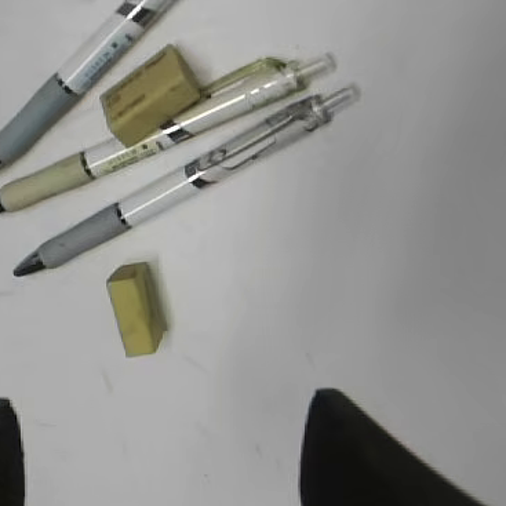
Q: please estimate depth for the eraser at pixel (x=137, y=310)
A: 25.6 cm.
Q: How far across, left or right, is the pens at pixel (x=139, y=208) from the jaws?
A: 0.6 cm to the left.
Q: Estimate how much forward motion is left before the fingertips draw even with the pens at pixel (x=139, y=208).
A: 15.2 cm.
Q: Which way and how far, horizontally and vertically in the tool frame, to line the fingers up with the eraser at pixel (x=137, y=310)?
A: 0.8 cm to the left and 3.4 cm down.
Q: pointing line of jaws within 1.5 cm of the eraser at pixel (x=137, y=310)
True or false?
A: False.
